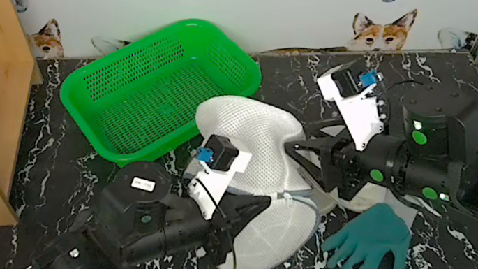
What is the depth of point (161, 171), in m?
0.55
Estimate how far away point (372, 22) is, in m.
1.23
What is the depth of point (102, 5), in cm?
116.1
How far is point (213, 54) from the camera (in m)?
1.19
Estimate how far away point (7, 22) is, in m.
1.05
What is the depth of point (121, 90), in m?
1.16
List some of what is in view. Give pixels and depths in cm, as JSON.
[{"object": "green rubber glove", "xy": [378, 230], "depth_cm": 94.5}]
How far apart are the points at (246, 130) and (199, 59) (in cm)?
57.3
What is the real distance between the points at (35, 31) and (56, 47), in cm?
6.3
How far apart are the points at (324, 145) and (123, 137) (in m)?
0.60
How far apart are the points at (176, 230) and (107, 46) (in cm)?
75.1
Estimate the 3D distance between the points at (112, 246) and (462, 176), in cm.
34.9
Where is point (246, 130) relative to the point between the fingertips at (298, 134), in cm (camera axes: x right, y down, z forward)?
-6.7, -0.6, -1.1
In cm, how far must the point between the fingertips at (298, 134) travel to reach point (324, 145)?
9.0
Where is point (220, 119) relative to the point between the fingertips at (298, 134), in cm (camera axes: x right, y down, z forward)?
-9.9, -1.9, -1.1
